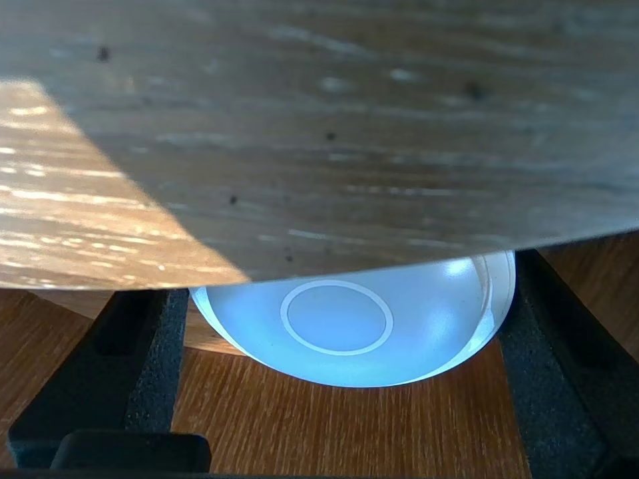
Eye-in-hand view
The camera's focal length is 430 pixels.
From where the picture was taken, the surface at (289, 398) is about 19.4 centimeters away.
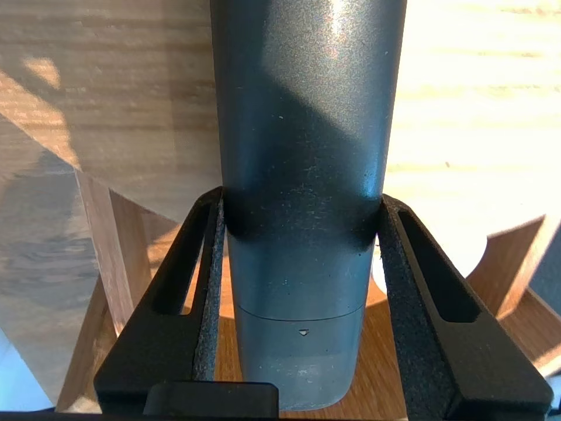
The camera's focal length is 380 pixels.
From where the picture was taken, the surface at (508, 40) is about 13.6 centimeters away.
